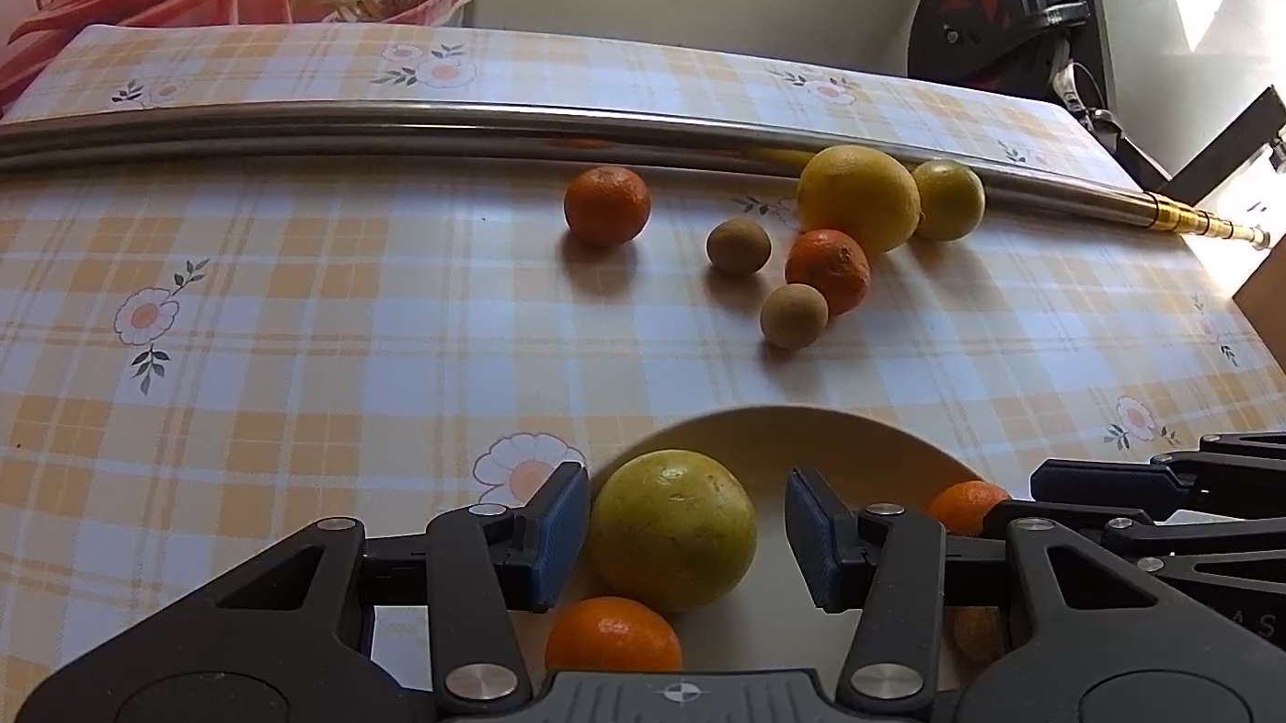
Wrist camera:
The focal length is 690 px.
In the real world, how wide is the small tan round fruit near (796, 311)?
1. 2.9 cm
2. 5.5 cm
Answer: 1. 2.9 cm
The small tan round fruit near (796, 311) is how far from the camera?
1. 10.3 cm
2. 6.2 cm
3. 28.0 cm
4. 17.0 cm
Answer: 3. 28.0 cm
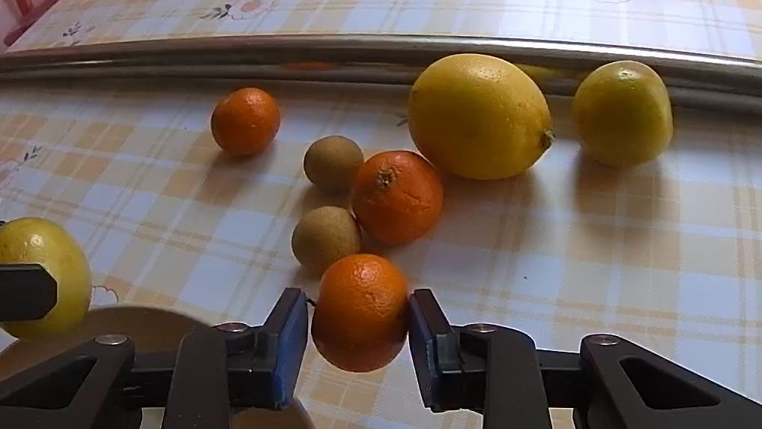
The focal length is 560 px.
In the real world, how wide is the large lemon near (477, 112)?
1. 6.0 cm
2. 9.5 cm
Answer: 1. 6.0 cm
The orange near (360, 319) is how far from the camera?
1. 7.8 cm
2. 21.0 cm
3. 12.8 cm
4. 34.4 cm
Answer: 3. 12.8 cm
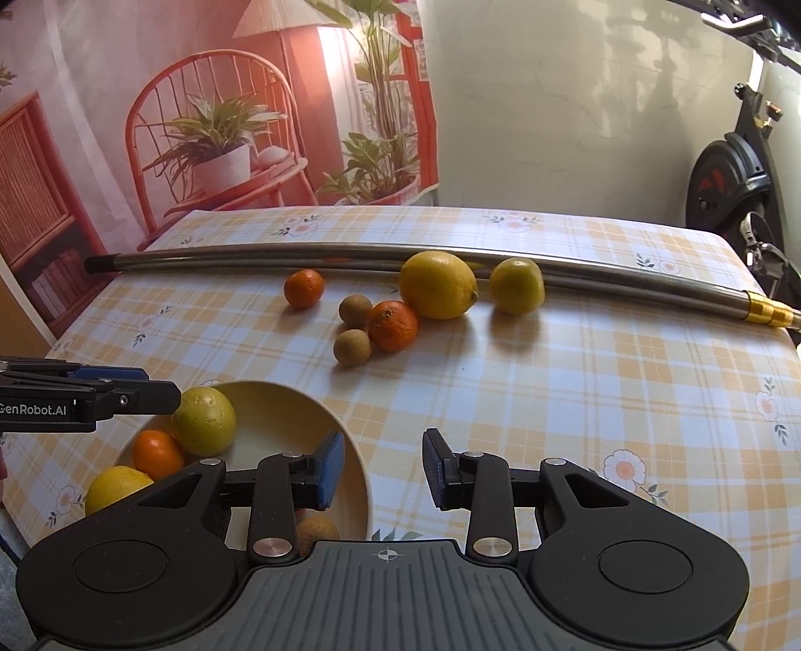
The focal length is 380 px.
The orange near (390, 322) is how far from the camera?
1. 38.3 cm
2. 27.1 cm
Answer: 2. 27.1 cm
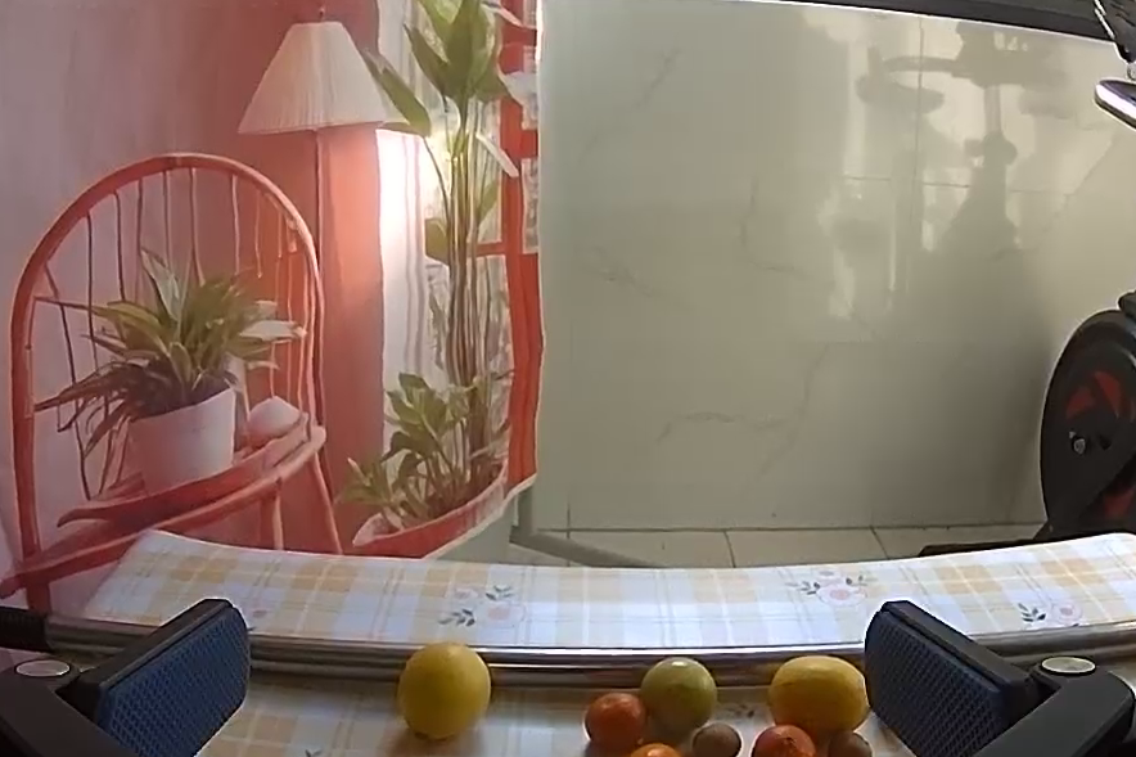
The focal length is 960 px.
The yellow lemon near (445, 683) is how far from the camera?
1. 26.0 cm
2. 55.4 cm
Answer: 2. 55.4 cm
